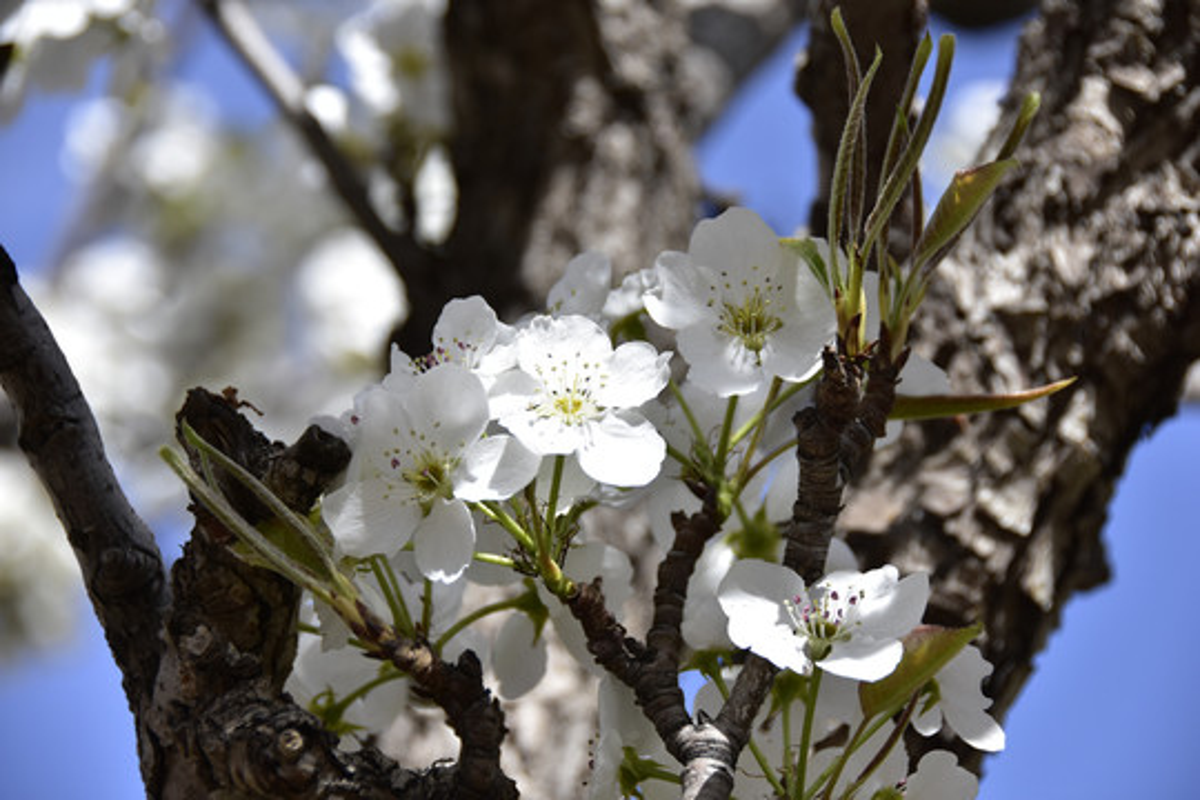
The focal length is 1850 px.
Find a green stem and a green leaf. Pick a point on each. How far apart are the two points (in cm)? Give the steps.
Green stem: pixel (756, 432), depth ≈ 29.8 cm
Green leaf: pixel (847, 165), depth ≈ 27.3 cm
Difference in the image plane ≈ 4.1 cm
Depth difference = 29.8 − 27.3 = 2.5 cm
Total distance = √(difference in the image plane² + depth difference²) = √(4.1² + 2.5²) = 4.8 cm
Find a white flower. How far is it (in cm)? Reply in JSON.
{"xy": [823, 616], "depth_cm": 28.1}
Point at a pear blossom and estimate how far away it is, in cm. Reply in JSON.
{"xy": [423, 472], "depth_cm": 28.7}
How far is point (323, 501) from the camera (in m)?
0.283
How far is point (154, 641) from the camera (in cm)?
30.3
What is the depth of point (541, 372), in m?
0.289
